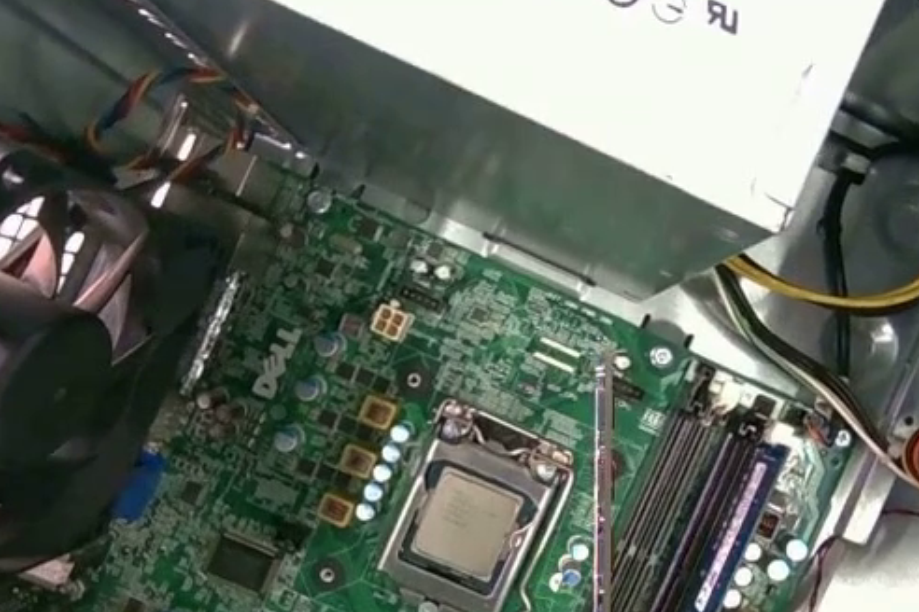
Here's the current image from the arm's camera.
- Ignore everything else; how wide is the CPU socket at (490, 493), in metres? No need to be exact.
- About 0.05 m, judging by the image.
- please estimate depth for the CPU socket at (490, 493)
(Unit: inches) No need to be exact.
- The depth is 10 in.
